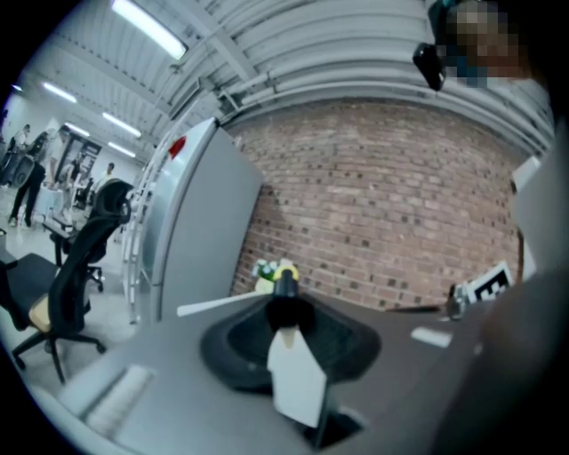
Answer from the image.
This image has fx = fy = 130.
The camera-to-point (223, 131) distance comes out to 58 centimetres.
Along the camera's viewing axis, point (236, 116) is 164 centimetres out.
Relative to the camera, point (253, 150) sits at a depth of 122 centimetres.
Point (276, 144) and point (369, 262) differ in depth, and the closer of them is point (369, 262).
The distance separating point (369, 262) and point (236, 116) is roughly 245 centimetres.
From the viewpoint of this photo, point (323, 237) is 75 centimetres away.
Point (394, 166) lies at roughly 65 centimetres from the camera.
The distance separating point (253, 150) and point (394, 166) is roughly 121 centimetres.
